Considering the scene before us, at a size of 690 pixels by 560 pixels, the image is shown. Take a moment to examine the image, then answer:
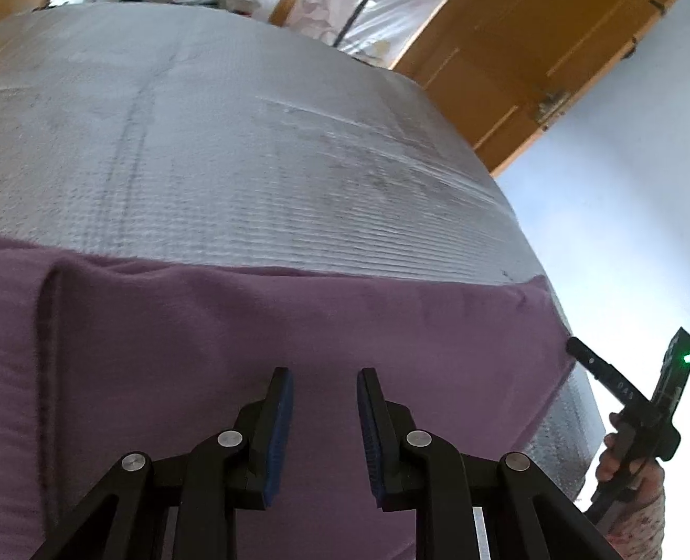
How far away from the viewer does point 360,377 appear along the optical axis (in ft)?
0.361

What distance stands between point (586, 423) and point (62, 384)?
1.511ft

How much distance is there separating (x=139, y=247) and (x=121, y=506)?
0.121 metres

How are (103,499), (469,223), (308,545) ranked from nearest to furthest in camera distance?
(103,499) < (308,545) < (469,223)

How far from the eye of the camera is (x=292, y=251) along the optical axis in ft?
0.592

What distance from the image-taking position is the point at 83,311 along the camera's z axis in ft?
0.283

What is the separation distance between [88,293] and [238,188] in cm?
11.6

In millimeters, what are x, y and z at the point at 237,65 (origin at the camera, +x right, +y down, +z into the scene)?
(-109, -228, 272)

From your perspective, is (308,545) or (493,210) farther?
(493,210)

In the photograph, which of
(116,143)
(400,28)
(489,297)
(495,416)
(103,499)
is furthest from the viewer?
(400,28)

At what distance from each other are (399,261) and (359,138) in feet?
0.484

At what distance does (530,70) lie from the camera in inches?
34.83

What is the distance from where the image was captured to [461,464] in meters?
0.065

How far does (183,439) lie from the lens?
0.314 feet

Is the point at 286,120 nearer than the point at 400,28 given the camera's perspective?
Yes

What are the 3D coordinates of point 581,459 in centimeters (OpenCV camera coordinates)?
(25.9, 18.8, 23.8)

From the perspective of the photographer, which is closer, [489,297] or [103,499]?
[103,499]

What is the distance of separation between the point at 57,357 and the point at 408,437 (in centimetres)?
12.0

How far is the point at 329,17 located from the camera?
125.0 centimetres

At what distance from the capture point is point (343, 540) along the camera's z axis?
106 mm

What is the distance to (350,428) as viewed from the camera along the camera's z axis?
5.25 inches

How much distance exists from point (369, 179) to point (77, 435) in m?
0.262

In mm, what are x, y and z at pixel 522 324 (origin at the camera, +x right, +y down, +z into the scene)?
(162, 39, 260)
